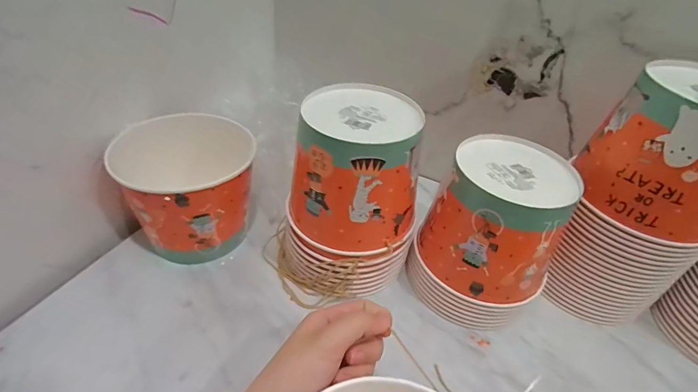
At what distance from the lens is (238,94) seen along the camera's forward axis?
0.616 m

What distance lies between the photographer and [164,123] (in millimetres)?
481

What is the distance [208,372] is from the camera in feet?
1.276

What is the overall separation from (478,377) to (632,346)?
0.201 meters

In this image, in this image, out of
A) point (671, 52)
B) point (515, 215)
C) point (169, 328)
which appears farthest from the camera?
point (671, 52)

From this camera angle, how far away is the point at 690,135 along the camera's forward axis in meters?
0.339

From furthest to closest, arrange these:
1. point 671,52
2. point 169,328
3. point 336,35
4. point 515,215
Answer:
point 336,35
point 671,52
point 169,328
point 515,215

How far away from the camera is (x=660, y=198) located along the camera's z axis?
0.371m

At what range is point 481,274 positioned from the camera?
409 mm

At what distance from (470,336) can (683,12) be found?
502mm

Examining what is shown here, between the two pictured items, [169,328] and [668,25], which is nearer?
[169,328]

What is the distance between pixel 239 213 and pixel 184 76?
0.672ft

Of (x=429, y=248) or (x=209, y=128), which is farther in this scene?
(x=209, y=128)

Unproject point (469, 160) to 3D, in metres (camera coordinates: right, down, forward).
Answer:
(0.131, -0.039, 0.415)

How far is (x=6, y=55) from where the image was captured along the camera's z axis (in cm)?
31.4

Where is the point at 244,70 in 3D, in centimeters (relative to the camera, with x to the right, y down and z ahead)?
(-16.9, -20.2, 61.3)

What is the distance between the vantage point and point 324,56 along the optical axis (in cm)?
72.1

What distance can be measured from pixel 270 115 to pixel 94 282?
300 mm

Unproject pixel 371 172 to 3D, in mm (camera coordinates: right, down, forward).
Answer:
(22, -22, 369)

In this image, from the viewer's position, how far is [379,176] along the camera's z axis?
0.372 metres

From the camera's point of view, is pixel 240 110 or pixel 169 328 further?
pixel 240 110

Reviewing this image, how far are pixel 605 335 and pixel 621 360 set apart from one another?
0.032m

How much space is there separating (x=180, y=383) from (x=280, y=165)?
0.309 m
